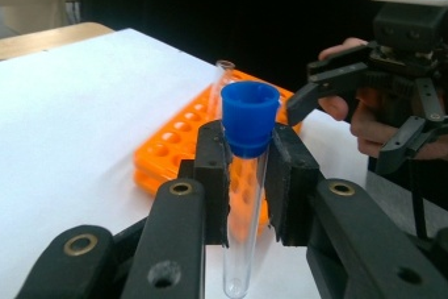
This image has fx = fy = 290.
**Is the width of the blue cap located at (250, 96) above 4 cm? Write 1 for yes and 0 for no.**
0

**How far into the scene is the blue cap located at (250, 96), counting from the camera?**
3.9 in

